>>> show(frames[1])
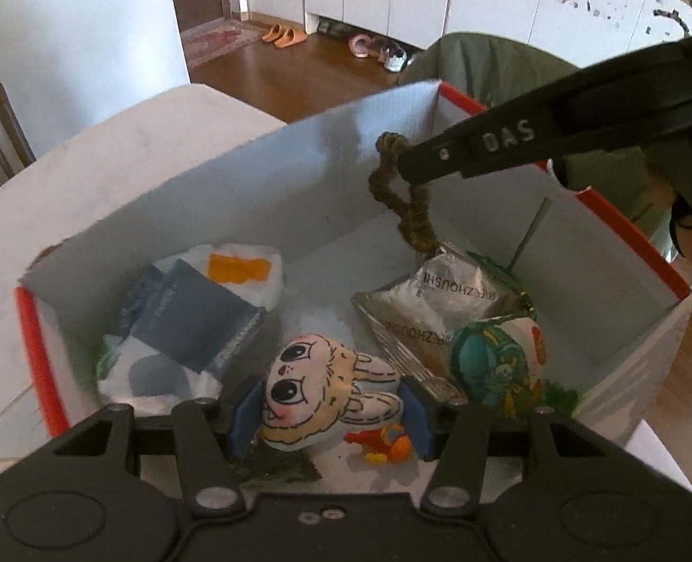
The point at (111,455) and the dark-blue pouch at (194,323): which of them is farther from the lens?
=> the dark-blue pouch at (194,323)
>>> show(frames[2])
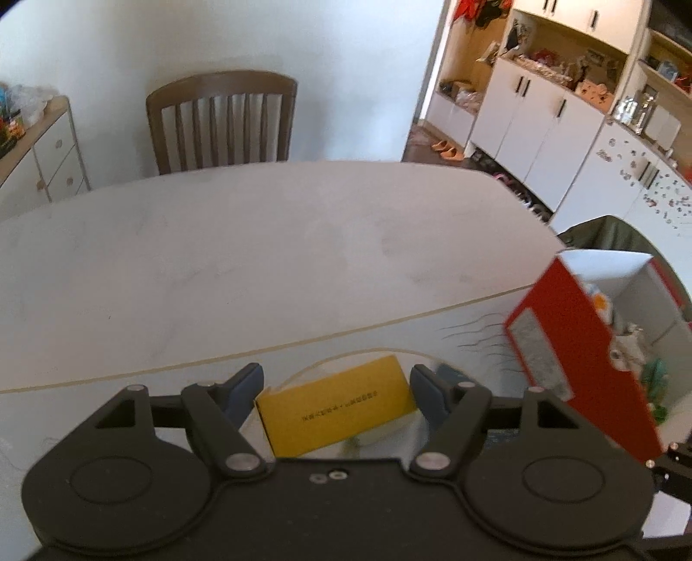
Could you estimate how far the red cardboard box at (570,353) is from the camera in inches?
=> 8.7 inches
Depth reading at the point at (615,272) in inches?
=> 11.8 inches
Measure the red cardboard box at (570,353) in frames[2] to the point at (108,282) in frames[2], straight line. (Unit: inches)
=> 17.4 inches
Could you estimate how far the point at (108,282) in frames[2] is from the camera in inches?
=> 10.5 inches
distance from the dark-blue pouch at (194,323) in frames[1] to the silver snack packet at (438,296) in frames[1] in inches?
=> 5.2 inches
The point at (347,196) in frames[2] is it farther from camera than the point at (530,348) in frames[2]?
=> yes
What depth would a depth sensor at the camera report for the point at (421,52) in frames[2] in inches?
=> 36.7 inches
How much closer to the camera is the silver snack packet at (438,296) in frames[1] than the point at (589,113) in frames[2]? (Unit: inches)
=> 40.8 inches
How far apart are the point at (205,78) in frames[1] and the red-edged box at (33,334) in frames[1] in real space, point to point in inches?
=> 86.3 inches
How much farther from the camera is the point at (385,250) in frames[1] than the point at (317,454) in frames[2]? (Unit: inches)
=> 3.0 inches
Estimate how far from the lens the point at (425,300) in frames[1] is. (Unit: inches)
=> 8.5 inches
